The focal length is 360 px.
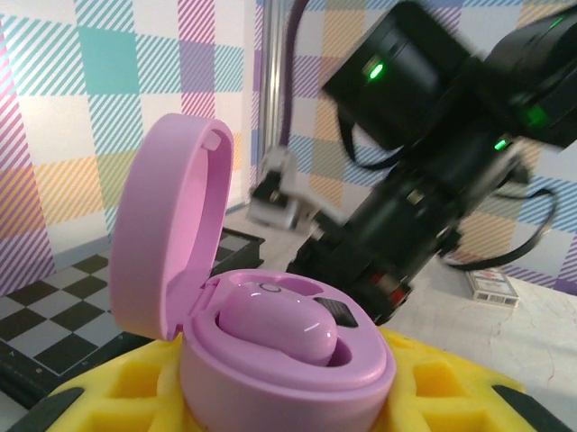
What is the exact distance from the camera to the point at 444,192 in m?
0.208

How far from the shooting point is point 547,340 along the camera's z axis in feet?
1.485

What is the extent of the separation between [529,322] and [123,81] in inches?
27.18

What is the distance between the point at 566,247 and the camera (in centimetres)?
61.7

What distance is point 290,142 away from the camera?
0.863 metres

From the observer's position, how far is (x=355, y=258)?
0.189 m

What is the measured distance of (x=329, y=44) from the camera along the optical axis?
744mm

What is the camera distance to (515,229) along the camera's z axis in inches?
25.67

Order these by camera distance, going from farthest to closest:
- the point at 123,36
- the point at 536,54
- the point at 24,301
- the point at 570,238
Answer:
the point at 570,238
the point at 123,36
the point at 24,301
the point at 536,54

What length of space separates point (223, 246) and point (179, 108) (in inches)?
10.97

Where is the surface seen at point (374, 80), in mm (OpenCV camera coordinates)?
(49, -73, 189)

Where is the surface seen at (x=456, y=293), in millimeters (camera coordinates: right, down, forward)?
(268, 119, 544)

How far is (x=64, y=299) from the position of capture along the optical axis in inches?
15.92

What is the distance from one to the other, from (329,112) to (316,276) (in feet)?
2.090

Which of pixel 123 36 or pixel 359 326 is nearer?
pixel 359 326

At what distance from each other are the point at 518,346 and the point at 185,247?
49.8cm

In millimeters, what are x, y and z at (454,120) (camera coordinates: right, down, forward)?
(103, -58, 211)

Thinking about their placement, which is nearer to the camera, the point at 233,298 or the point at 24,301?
the point at 233,298

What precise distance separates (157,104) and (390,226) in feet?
1.714

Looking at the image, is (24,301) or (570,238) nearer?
(24,301)

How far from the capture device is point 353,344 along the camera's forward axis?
0.064m

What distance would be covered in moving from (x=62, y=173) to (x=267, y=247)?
34.2 cm

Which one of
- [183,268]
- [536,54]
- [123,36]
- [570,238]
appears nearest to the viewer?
[183,268]
